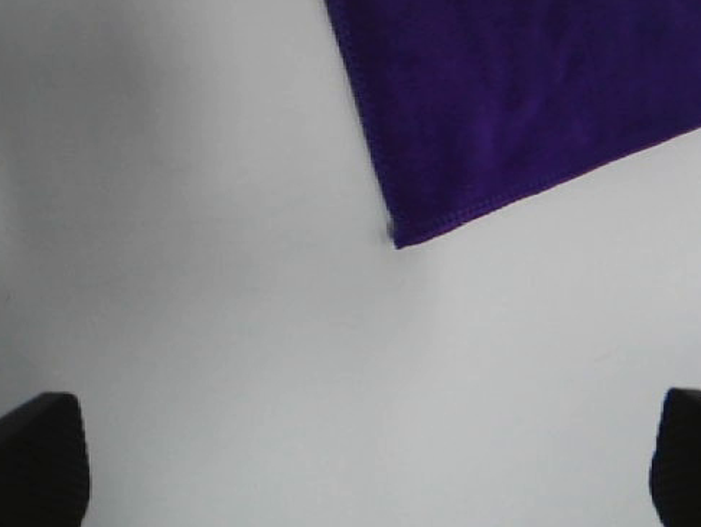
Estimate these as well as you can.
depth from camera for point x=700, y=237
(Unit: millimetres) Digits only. 296
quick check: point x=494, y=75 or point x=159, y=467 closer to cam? point x=159, y=467
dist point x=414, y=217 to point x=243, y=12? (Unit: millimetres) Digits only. 84
